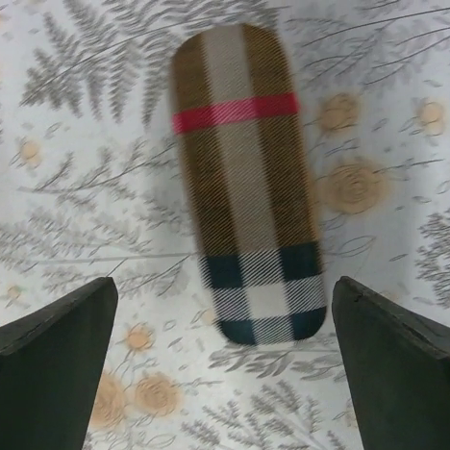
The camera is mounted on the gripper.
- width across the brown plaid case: 57mm.
